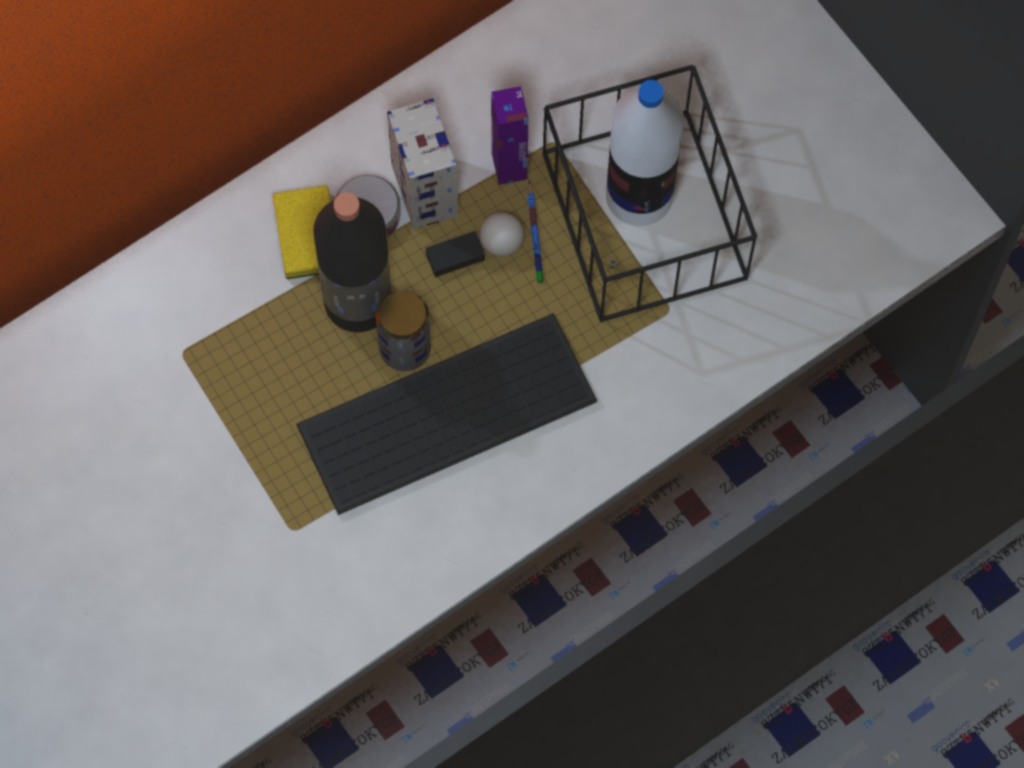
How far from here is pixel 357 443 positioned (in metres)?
3.689

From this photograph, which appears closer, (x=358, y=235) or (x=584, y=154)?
(x=358, y=235)

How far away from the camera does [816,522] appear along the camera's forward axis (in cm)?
345.3

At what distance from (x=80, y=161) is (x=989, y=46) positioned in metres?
1.236

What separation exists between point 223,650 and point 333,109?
1.036m

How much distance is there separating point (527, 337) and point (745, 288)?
11.44 inches

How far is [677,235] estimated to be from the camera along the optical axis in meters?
3.806

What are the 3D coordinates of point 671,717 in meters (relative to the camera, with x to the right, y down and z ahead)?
(0.214, 0.447, 3.941)

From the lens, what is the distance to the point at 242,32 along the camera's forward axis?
155.38 inches

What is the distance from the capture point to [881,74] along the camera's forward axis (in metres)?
3.879

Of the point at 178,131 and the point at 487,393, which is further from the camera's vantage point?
the point at 178,131

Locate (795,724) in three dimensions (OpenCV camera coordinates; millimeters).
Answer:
(418, 502, 4337)

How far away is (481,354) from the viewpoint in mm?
3730

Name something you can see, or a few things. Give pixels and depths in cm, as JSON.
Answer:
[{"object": "keyboard", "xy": [446, 413], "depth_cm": 370.3}, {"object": "block", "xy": [455, 254], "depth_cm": 377.3}]

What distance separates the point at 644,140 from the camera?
3580 mm

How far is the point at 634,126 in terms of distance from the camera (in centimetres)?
357.2

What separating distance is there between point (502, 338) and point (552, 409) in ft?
0.379
